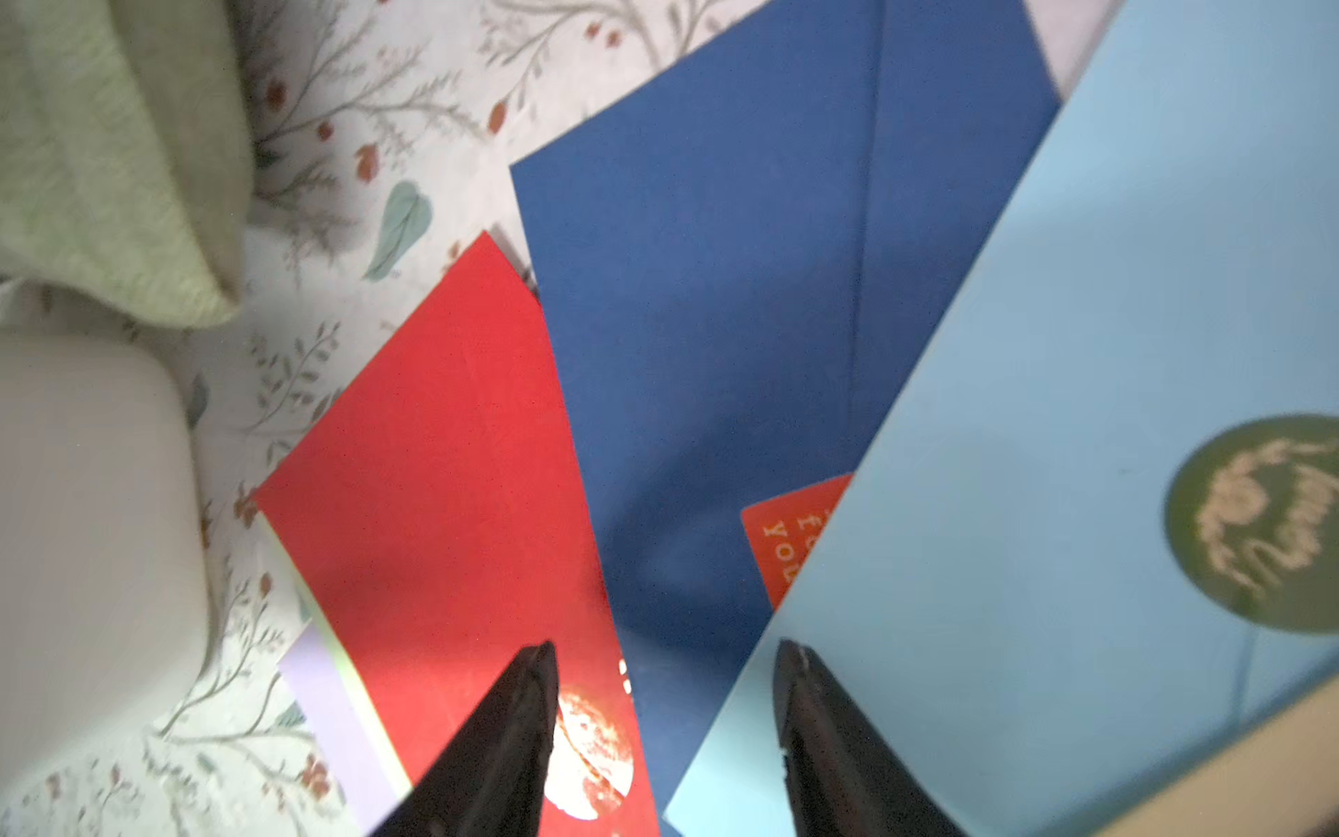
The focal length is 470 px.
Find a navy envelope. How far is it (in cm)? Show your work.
Location: (723, 291)
Edge pixels: (525, 230), (878, 429)
Size in pixels = √((878 - 525)² + (429 - 230)²) = 405 px
True size ≈ 9.4 cm
Distance from the camera = focal length × true size / size in pixels = 470 × 9.4 / 405 = 10.9 cm
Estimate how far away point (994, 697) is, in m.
0.086
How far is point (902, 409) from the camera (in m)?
0.090
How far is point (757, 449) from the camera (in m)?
0.101
